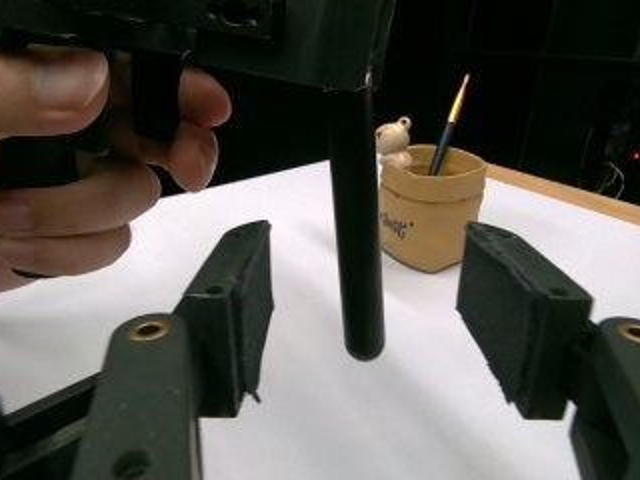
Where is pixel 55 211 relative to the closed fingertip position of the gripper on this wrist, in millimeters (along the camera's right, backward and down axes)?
(-96, -28, -16)

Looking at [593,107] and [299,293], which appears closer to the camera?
[299,293]

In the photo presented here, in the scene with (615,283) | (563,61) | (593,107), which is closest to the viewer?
(615,283)

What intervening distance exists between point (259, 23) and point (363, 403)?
183 mm

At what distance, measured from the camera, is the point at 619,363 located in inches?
2.31

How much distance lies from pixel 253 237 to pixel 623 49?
1.910 metres

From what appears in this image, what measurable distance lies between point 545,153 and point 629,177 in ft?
1.773

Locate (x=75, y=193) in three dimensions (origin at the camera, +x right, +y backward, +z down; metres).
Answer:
(-0.080, -0.144, -0.015)

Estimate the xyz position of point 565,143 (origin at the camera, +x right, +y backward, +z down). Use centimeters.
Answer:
(81.3, -141.6, -32.2)

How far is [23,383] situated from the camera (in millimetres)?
242

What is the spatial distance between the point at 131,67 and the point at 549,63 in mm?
1305

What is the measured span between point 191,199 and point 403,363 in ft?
1.078

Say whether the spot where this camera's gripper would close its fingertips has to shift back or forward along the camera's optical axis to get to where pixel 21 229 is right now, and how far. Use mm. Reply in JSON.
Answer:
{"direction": "forward", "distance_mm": 26}

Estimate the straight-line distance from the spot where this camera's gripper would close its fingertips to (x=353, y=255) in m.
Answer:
0.004

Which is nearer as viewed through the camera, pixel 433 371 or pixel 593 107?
pixel 433 371

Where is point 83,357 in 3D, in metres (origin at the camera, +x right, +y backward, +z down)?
(-0.140, -0.259, 0.069)

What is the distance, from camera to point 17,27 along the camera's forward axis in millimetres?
91

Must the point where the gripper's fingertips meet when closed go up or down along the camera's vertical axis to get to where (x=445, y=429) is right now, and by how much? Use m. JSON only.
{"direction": "down", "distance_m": 0.082}

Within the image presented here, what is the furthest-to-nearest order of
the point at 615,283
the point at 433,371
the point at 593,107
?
the point at 593,107 → the point at 615,283 → the point at 433,371

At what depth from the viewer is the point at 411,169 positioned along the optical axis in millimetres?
350

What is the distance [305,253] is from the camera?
0.365m

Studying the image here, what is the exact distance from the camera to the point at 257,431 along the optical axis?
20.6 cm

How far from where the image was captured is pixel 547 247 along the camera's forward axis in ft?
1.165

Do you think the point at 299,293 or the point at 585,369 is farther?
the point at 299,293

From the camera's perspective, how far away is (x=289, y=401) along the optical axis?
222 mm

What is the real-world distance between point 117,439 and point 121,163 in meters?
0.128

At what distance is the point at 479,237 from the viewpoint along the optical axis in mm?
93
